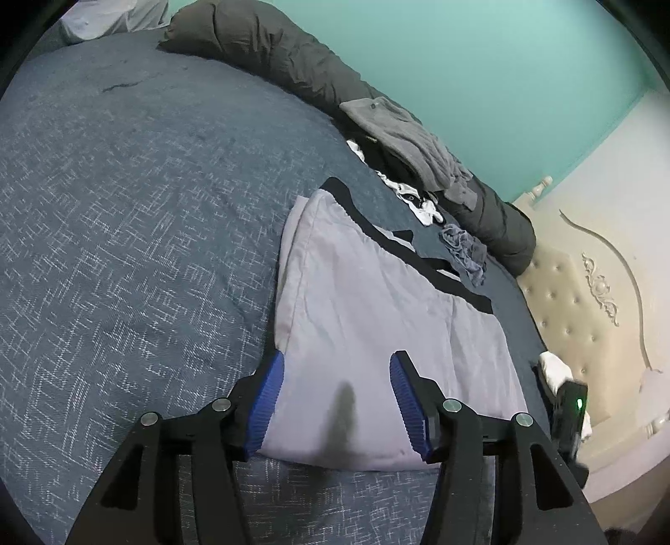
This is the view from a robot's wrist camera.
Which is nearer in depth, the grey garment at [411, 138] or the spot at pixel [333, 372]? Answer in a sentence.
The spot at pixel [333, 372] is in front.

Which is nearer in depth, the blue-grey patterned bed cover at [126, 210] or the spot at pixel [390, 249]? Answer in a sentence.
The blue-grey patterned bed cover at [126, 210] is in front.

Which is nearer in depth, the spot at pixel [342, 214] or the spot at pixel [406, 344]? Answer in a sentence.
The spot at pixel [406, 344] is in front.

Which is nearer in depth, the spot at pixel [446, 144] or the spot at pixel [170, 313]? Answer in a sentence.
The spot at pixel [170, 313] is in front.

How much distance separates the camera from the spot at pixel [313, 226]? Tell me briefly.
Somewhere near 9.5 inches.

